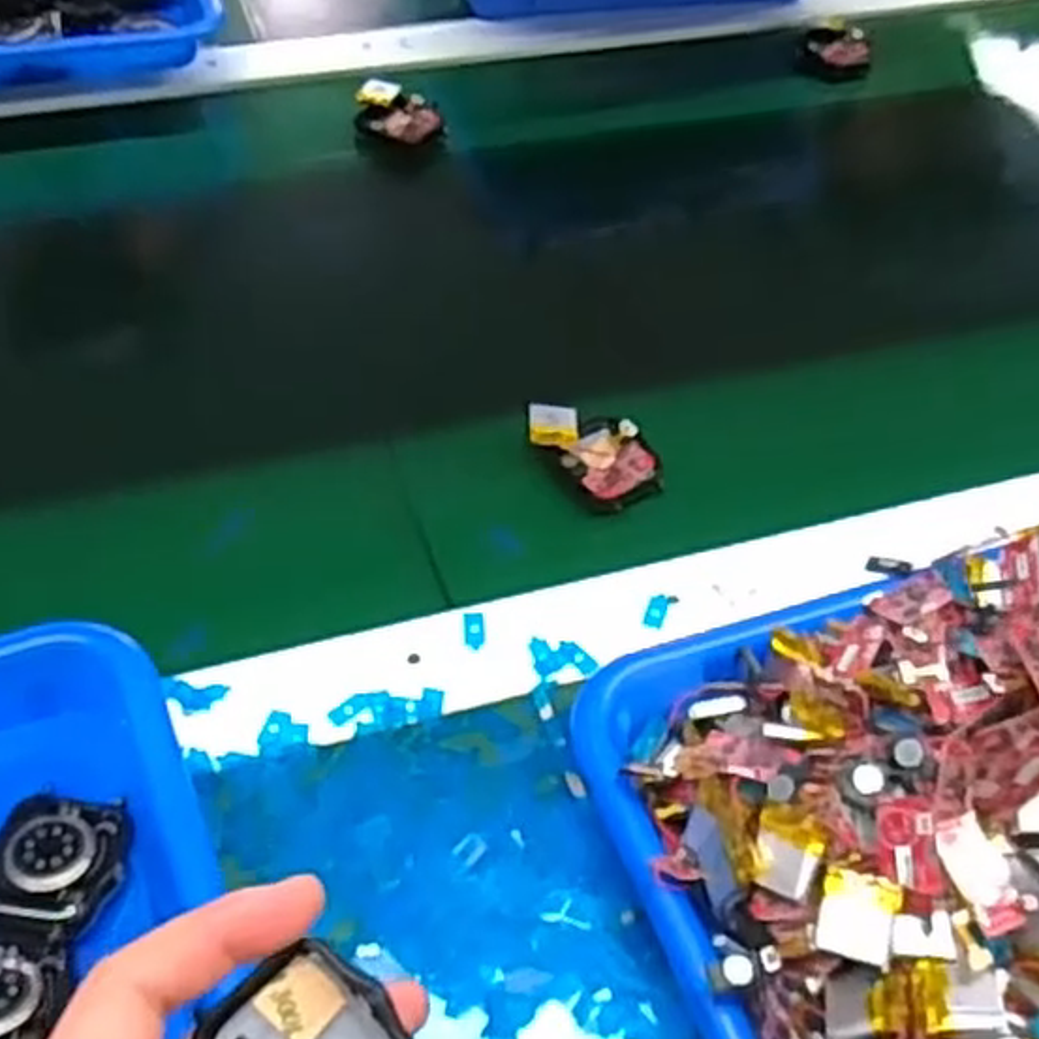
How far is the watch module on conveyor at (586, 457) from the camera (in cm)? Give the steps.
Edges: (534, 403), (628, 505)
Real size ≈ 5.7 cm
Apparent size = √((628 − 534)² + (505 − 403)²) = 139 px
Focal length ≈ 1220 px
Depth = focal length × real size ÷ apparent size = 1220 × 5.7 ÷ 139 = 50.0 cm
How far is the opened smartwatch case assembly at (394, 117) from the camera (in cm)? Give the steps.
Edges: (354, 97), (444, 134)
Real size ≈ 5.3 cm
Apparent size = √((444 − 354)² + (134 − 97)²) = 97 px
Depth = focal length × real size ÷ apparent size = 1220 × 5.3 ÷ 97 = 66.7 cm
